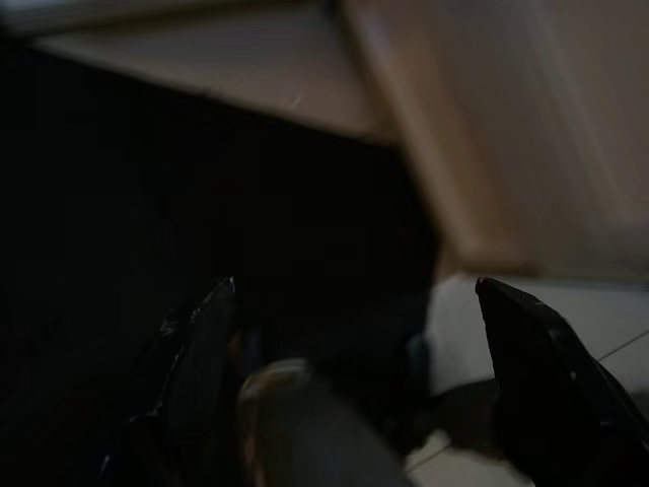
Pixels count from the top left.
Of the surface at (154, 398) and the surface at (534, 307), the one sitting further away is the surface at (534, 307).
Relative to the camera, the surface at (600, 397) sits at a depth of 6.8cm.
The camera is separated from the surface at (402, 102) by 69.1cm.
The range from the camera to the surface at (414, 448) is 72.4cm.
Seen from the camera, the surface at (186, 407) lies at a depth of 7.4cm.
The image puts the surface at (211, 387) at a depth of 8.6cm.
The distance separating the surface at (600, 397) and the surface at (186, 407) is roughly 7.2cm.
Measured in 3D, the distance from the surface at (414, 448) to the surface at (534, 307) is 73.6cm.
